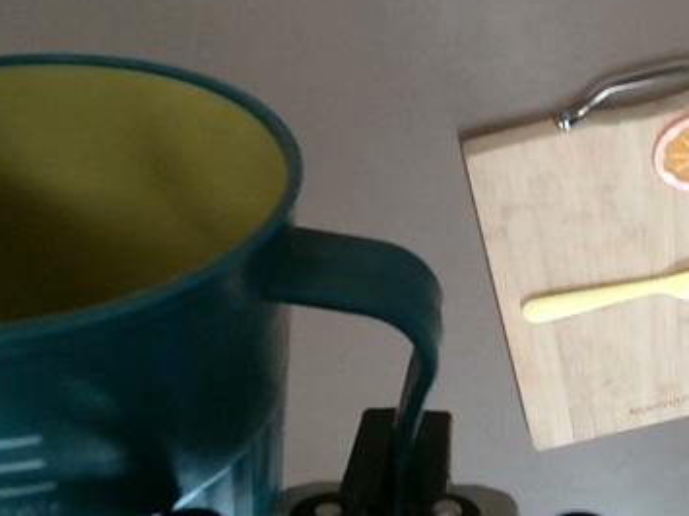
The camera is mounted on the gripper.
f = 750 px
Operator: Tell me the distance between pixel (177, 284) and pixel (191, 136). I need it in mm. Number only.
Robot: 54
Operator: Pixel (177, 284) is how far from the camera in mm? Number only.
Robot: 102
Operator: How far into the scene is pixel (146, 257), counting from the camera in mm? Number only.
Robot: 167
Operator: If I'm looking through this camera, how far away is pixel (610, 452) in mm? Number only.
Robot: 695
Operator: Estimate depth: pixel (125, 103). I need it in mm. Number only.
Robot: 149
